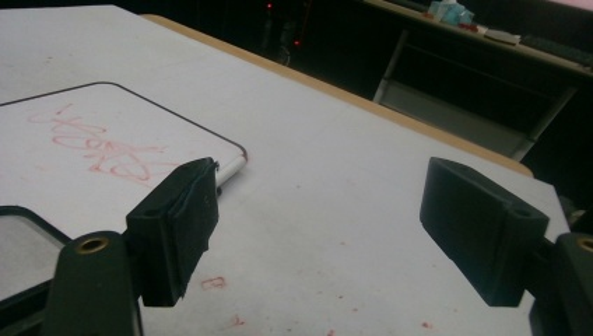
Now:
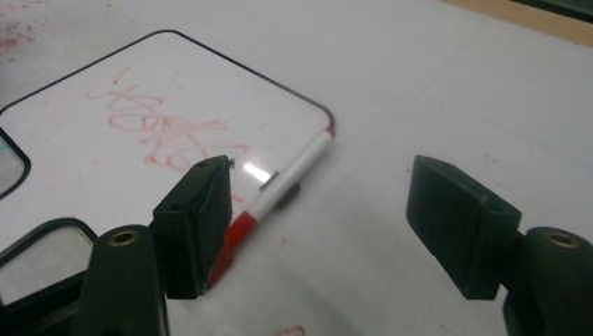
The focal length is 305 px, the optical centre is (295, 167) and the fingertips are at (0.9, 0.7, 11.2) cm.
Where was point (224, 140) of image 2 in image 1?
[161, 160]
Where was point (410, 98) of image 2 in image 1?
[300, 145]
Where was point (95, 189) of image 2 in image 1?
[41, 187]
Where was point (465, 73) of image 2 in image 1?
[336, 134]
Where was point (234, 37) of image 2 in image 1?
[168, 94]
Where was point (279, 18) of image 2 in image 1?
[205, 87]
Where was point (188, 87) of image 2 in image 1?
[128, 123]
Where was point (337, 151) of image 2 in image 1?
[247, 172]
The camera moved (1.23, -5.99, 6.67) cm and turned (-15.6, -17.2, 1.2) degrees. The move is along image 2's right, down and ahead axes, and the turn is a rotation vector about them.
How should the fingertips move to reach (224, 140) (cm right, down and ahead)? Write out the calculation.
In image 1: (161, 160)
Lens distortion: small
With the camera's turn undone = (161, 160) rotated by (15.6, 17.2, -1.2) degrees = (256, 80)
Disparity in y = 80 - 140 = -60 px
Pixels from centre = 80 - 167 = -87 px
Depth = (focal length * move down - pixels from centre * move ahead) / disparity = (305 * (-5.99) - (-87) * 6.67) / (-60) = (-1826.95 - (-580.29)) / (-60) = -1246.66 / (-60) = 20.8 cm
Right of the camera = (x - centre x) * depth / focal length = (224 - 295) * 20.8 / 305 = -4.8 cm
Down from the camera = (y - centre y) * depth / focal length = (140 - 167) * 20.8 / 305 = -1.8 cm
From the fingertips = (right, down, depth) - fingertips = (-4.8, -1.8, 20.8) - (0.9, 0.7, 11.2) = (-5.7, -2.5, 9.6) cm
Would the fingertips close on that exact spot? no
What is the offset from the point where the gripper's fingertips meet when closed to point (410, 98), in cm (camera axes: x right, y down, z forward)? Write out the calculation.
In image 1: (300, 145)
Lens distortion: small
With the camera's turn undone = (300, 145) rotated by (15.6, 17.2, -1.2) degrees = (397, 52)
Disparity in y = 52 - 98 = -46 px
Pixels from centre = 52 - 167 = -115 px
Depth = (focal length * move down - pixels from centre * move ahead) / disparity = (305 * (-5.99) - (-115) * 6.67) / (-46) = (-1826.95 - (-767.05)) / (-46) = -1059.9 / (-46) = 23.0 cm
Right of the camera = (x - centre x) * depth / focal length = (410 - 295) * 23.0 / 305 = 8.7 cm
Down from the camera = (y - centre y) * depth / focal length = (98 - 167) * 23.0 / 305 = -5.2 cm
From the fingertips = (right, down, depth) - fingertips = (8.7, -5.2, 23.0) - (0.9, 0.7, 11.2) = (7.8, -5.9, 11.8) cm
Would the fingertips close on that exact spot? no
